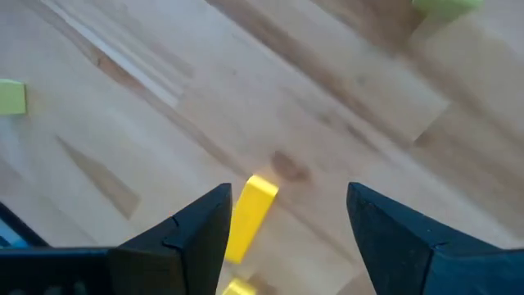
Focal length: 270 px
[request] As seen in the picture, which way should the gripper move horizontally to make room between itself and the yellow block @ [259, 192]?
a. right
b. left
[reply] a
[request] in the image, relative to the yellow block @ [259, 192], is the green cube @ [11, 87] left or right?
a. right
b. left
[reply] b
[request] Which is it in the photo: is the green cube @ [11, 87] up or down from the yellow block @ [259, 192]?
a. down
b. up
[reply] b
